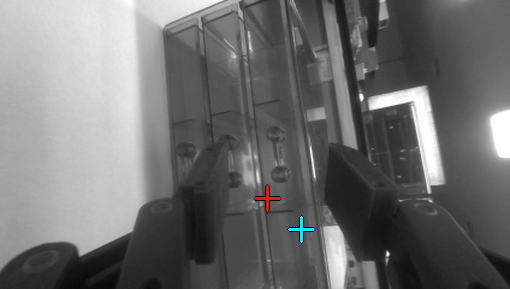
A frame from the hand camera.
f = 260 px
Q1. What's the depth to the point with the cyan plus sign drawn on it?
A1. 16.0 cm.

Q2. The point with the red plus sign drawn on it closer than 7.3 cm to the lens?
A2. No.

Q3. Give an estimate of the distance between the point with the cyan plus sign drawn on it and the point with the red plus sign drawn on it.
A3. 2.8 cm.

